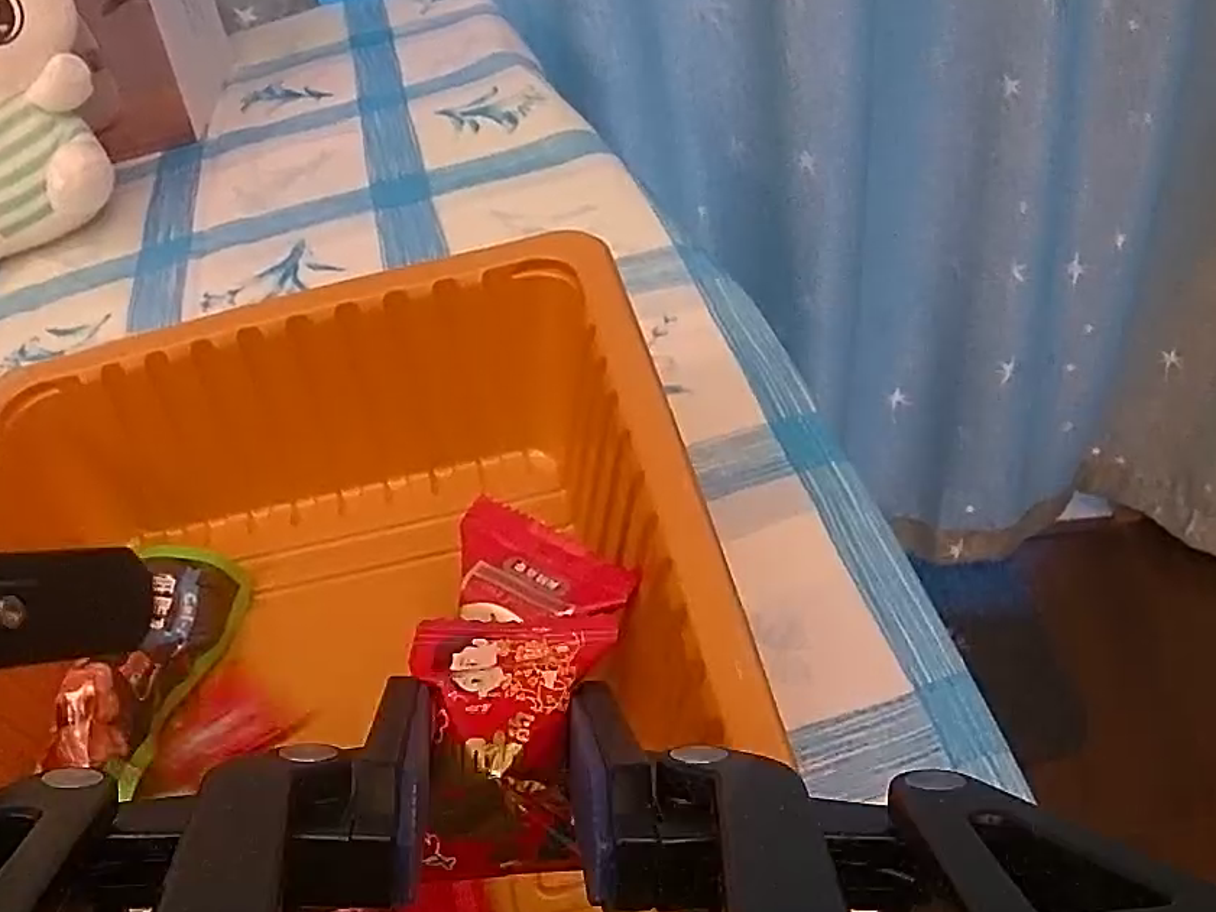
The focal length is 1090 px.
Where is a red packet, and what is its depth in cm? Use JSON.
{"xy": [519, 568], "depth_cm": 27.5}
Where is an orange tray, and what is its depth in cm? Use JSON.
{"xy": [320, 437], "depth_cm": 36.3}
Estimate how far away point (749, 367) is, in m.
0.38
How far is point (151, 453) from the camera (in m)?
0.36
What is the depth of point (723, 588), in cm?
23.3
